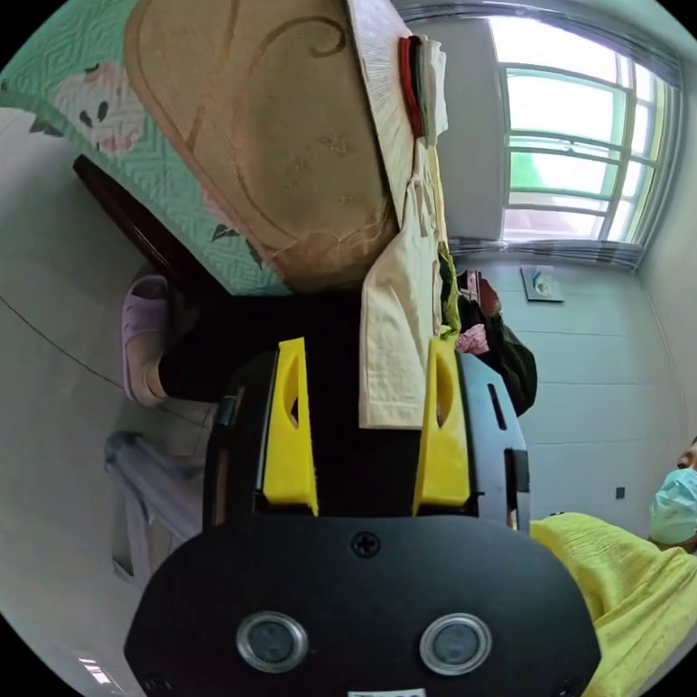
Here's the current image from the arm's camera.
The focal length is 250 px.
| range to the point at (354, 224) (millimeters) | 269 |
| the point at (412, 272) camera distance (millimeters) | 355 |
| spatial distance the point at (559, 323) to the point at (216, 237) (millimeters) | 2979 |
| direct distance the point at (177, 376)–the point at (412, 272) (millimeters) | 427 |
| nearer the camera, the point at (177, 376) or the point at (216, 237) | point at (216, 237) |
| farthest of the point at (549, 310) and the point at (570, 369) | point at (549, 310) |
